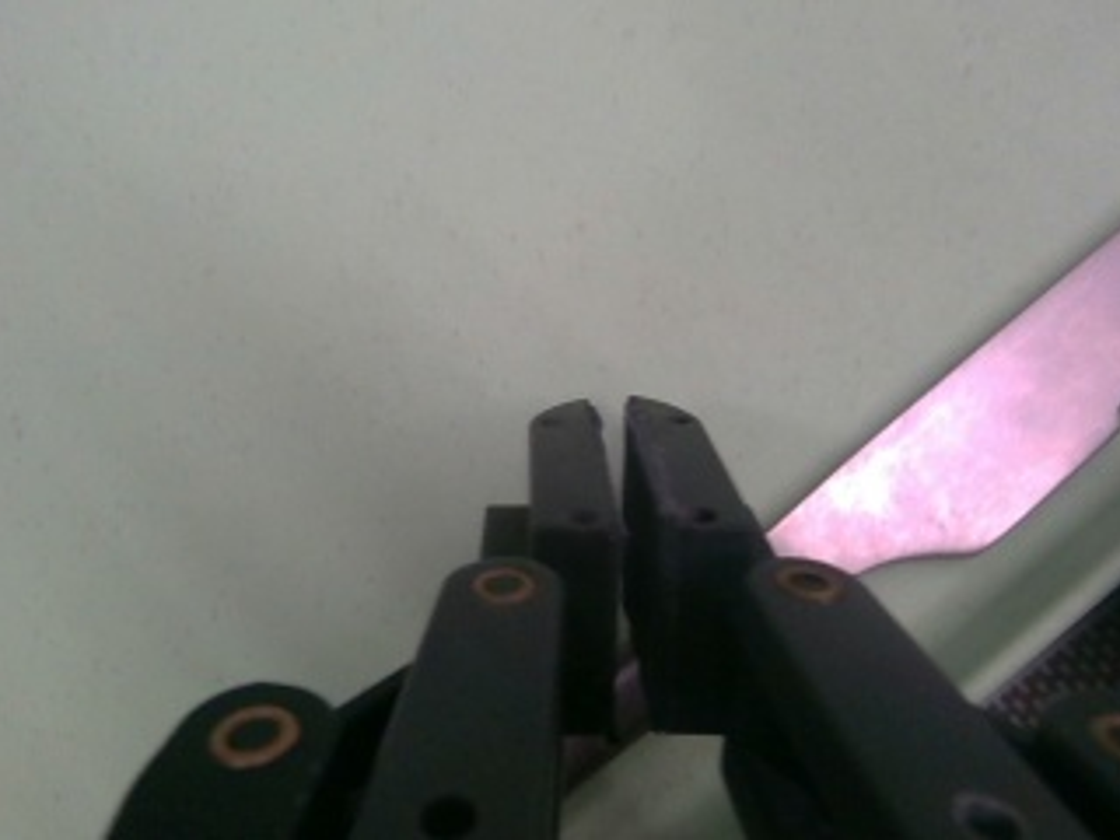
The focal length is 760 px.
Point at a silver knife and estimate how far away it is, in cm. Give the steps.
Pixel: (967, 460)
Edge pixels: (1018, 318), (1114, 430)
Apparent span = √((1114 - 1018)² + (430 - 318)²) = 148 px
True span ≈ 2.0 cm
Depth = focal length × true span / apparent span = 760 × 2.0 / 148 = 10.3 cm
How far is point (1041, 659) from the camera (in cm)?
9.3
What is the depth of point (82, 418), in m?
0.138
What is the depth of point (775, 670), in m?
0.062
